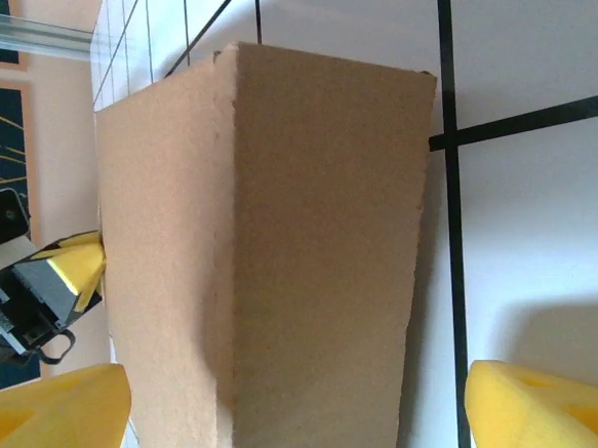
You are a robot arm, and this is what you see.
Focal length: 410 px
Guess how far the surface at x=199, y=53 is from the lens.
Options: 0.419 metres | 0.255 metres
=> 0.255 metres
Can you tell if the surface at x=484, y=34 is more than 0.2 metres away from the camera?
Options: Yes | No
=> No
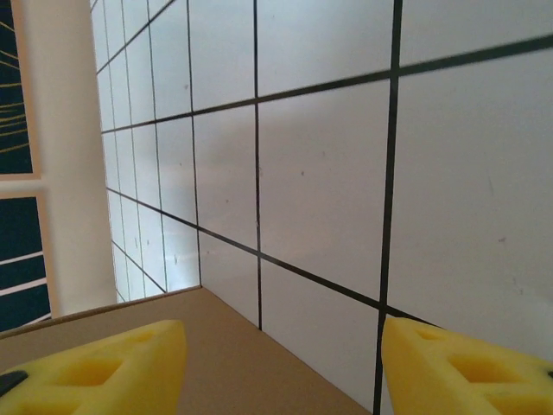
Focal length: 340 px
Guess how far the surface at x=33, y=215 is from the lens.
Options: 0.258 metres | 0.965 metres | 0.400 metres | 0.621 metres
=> 0.621 metres
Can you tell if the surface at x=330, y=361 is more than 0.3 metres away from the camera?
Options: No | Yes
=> No
